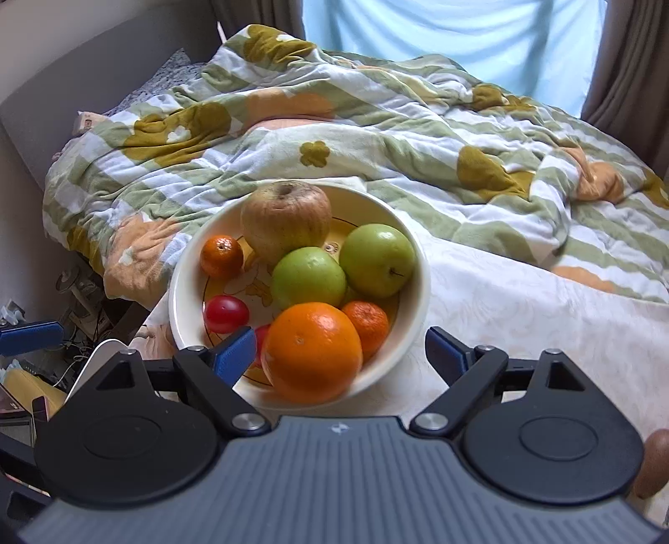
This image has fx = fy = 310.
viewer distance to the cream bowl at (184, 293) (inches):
8.7
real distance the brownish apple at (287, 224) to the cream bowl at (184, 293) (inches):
3.9
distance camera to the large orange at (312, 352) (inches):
6.0
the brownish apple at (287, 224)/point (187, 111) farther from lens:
point (187, 111)
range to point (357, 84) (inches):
27.6
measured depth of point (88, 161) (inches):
23.3
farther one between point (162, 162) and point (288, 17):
point (288, 17)
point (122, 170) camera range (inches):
24.9
